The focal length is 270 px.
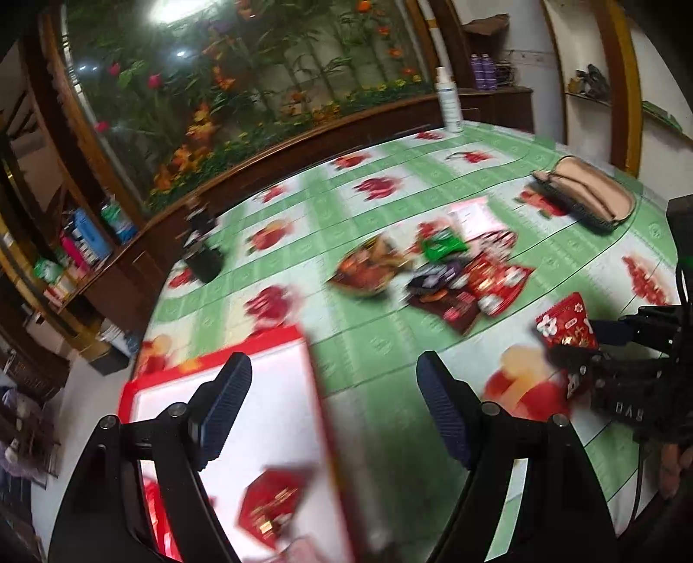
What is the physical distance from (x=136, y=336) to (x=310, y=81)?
1.68 m

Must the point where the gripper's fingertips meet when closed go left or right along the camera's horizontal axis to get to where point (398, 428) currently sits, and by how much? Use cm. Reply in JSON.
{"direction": "right", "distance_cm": 4.7}

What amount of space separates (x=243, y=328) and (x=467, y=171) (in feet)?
1.38

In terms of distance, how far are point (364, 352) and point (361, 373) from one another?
2.0 centimetres

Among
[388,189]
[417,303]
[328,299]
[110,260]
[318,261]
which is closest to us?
[417,303]

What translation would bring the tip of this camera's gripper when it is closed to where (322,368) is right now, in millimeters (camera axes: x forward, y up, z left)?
(98, -41, 10)

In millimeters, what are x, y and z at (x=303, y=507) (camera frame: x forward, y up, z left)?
(140, -160, 21)

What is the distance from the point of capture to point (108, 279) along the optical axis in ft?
3.58

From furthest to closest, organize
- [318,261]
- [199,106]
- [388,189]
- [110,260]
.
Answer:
1. [110,260]
2. [199,106]
3. [388,189]
4. [318,261]

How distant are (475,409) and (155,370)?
15.04 inches

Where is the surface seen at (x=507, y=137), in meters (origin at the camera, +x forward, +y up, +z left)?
(0.407, 0.305, -0.364)

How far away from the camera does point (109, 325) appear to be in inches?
55.22

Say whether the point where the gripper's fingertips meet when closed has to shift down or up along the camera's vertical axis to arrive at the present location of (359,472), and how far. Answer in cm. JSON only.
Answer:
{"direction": "down", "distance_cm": 9.8}

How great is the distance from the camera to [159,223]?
116.3cm

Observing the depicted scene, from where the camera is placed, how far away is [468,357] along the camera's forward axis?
7.36 inches

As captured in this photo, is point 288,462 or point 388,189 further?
point 388,189

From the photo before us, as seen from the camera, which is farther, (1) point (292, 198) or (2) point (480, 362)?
(1) point (292, 198)

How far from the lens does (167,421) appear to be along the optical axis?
0.06m

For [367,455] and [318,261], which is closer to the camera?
[367,455]

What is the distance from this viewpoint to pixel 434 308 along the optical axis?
8.74 inches

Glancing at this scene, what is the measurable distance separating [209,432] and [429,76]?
63.46 inches

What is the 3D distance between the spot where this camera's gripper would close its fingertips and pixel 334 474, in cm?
10.2

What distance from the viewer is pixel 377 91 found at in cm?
109.6

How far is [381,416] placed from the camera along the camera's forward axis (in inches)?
7.10

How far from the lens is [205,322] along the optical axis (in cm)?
33.6

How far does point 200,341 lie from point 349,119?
46.66 inches

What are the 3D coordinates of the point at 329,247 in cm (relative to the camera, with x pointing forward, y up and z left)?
(35.6, 4.9, 0.5)
